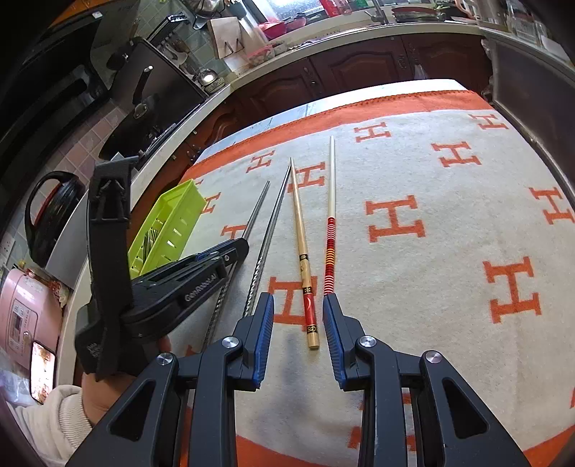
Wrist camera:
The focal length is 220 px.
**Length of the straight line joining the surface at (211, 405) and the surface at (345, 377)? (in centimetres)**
4.6 cm

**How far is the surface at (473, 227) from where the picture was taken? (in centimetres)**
13.1 cm

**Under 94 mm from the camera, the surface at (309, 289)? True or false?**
false

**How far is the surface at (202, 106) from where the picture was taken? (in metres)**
0.596 m

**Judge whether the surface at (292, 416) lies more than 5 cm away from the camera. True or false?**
true

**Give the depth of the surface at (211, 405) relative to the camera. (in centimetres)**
4.8 cm

